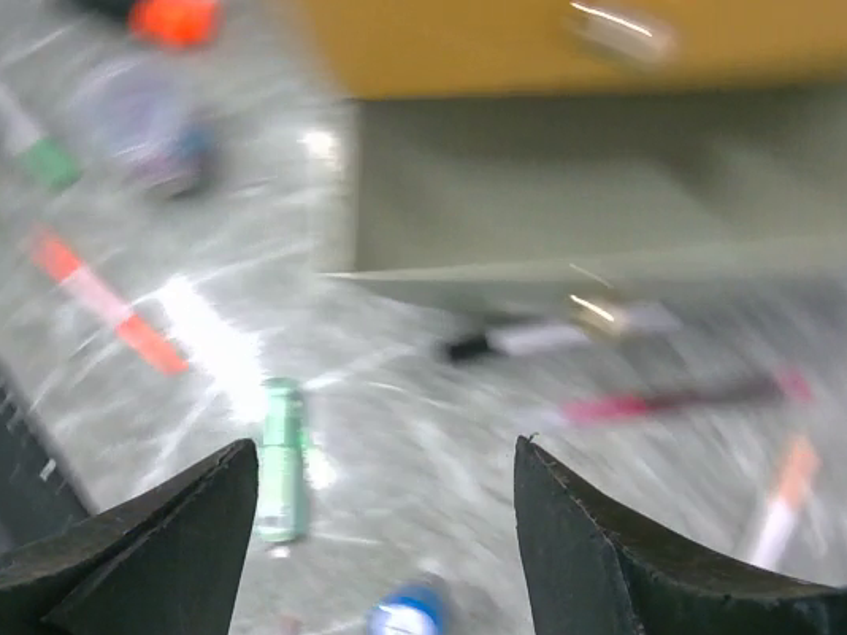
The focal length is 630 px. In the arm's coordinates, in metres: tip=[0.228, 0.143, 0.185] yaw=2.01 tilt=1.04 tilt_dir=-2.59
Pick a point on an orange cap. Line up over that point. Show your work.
Orange cap: at (175, 23)
Where the gripper would land: (461, 467)
Gap right in the image ≈ -0.169 m
Gap up in the image ≈ 0.265 m
Image right, in the arm's axes = (cos(yaw), sin(yaw)) = (cos(2.01), sin(2.01)) = (-0.425, 0.905)
Image up, in the arm's axes = (-sin(yaw), cos(yaw)) = (-0.905, -0.425)
Move = gap right × image right + gap up × image up = -0.169 × (-0.425, 0.905) + 0.265 × (-0.905, -0.425) = (-0.168, -0.266) m
New position = tip + move = (0.228, 0.143) + (-0.168, -0.266) = (0.060, -0.123) m
Distance to move = √((-0.168)² + (-0.266)²) = 0.315 m
Already lined up (within 0.02 m)? 0.315 ≥ 0.02, so no
